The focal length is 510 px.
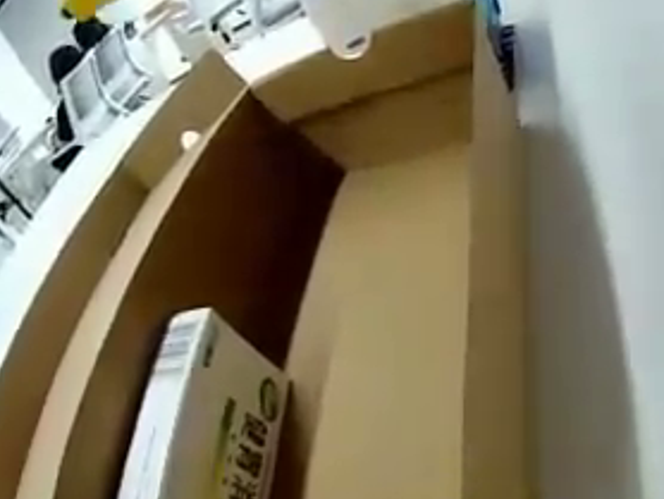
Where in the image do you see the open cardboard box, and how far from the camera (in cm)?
(392, 292), 24.2 cm

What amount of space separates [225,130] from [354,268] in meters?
0.113

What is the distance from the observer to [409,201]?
288 mm

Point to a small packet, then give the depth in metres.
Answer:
(197,459), 0.185 metres

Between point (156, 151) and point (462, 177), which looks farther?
point (156, 151)

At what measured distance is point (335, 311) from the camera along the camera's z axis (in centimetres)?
26.0

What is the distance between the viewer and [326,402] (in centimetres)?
23.0

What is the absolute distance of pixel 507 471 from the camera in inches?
4.80

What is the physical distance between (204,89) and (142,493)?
0.277 meters

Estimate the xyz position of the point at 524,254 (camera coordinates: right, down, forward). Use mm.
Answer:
(88, 2, 220)

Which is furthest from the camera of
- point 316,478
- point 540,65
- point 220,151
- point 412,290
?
point 540,65

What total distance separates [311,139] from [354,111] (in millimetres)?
39

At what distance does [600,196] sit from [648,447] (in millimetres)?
134

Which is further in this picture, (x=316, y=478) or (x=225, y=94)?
(x=225, y=94)

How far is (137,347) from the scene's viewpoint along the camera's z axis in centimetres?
21.1

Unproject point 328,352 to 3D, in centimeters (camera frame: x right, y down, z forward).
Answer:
(-0.3, 5.0, 24.6)

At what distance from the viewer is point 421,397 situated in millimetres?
195

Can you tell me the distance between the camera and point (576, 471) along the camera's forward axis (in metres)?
0.151

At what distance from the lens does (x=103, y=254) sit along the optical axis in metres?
0.356
